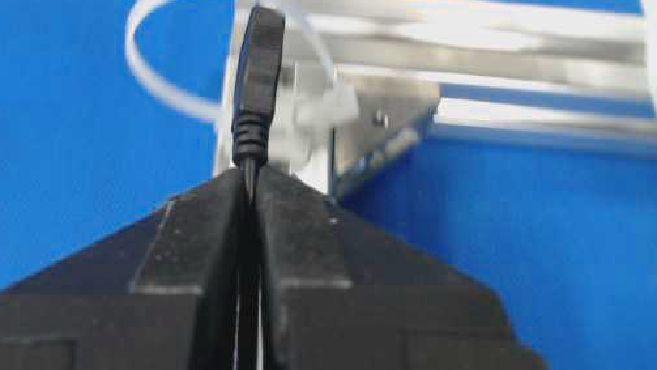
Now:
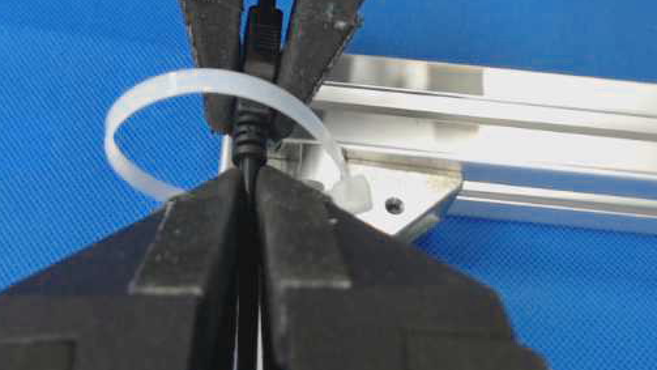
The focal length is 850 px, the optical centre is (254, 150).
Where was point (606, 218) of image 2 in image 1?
[568, 137]
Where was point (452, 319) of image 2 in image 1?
on the gripper
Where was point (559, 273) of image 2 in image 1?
[526, 186]
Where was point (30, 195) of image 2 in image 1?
[58, 116]
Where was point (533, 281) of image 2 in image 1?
[503, 192]
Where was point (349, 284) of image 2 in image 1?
on the gripper
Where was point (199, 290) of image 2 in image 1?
on the gripper
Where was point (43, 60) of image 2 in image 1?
[67, 3]
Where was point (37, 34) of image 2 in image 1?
out of view
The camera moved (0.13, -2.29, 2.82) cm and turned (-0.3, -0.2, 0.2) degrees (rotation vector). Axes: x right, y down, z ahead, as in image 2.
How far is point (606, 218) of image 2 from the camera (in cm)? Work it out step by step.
Match in image 1: (568, 137)
Lens distortion: small
Corrected for the turn = (568, 137) rotated by (0.3, 0.2, -0.2) degrees = (571, 131)
Disparity in y = 131 − 218 = -87 px
Pixels from centre = 131 − 150 = -19 px
Depth = (focal length × move down − pixels from centre × move ahead) ÷ disparity = (850 × (-2.29) − (-19) × 2.82) ÷ (-87) = (-1946.5 − (-53.58)) ÷ (-87) = -1892.92 ÷ (-87) = 21.8 cm
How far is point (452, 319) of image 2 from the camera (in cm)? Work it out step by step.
Match in image 1: it moves with the camera, so can't triangulate
Depth ≈ 8.5 cm
